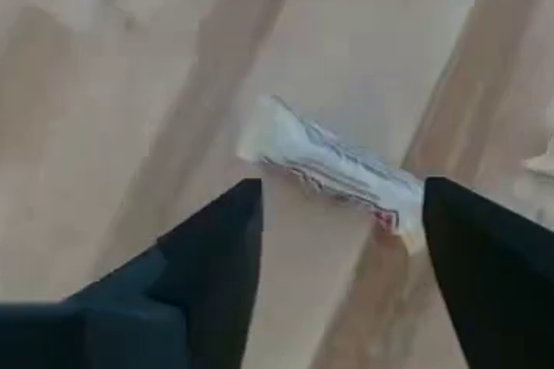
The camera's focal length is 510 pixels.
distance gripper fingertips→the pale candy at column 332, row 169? About 9.5 cm
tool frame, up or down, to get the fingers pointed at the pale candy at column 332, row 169 Down
